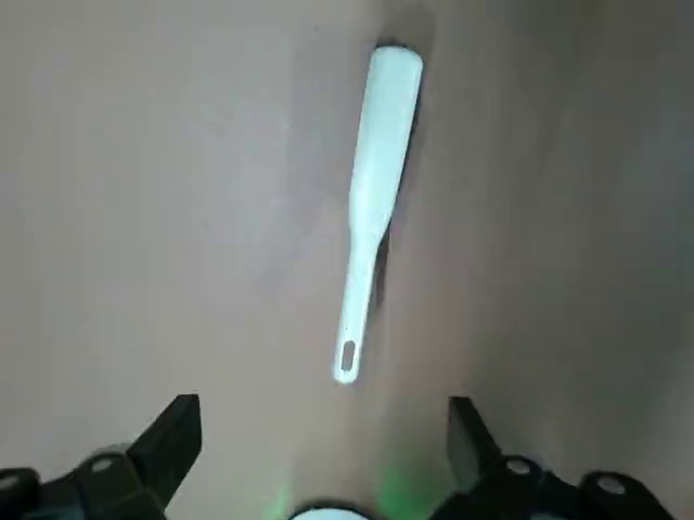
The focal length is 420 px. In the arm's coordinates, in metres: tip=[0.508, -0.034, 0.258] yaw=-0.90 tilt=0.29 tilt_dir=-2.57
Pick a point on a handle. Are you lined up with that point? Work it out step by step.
Handle: at (362, 260)
Where the gripper would land: (351, 216)
Gap right in the picture ≈ 0.011 m
Gap up in the picture ≈ -0.038 m
Picture right, in the arm's axes = (cos(yaw), sin(yaw)) = (cos(-0.90), sin(-0.90)) = (0.622, -0.783)
Picture up, in the arm's axes = (-sin(yaw), cos(yaw)) = (0.783, 0.622)
Move = gap right * picture right + gap up * picture up = 0.011 * (0.622, -0.783) + (-0.038) * (0.783, 0.622) = (-0.023, -0.032) m
New position = tip + move = (0.508, -0.034) + (-0.023, -0.032) = (0.485, -0.066) m
Distance to move = sqrt((-0.023)^2 + (-0.032)^2) = 0.039 m
Lined up (within 0.02 m)? 0.039 >= 0.02, so no
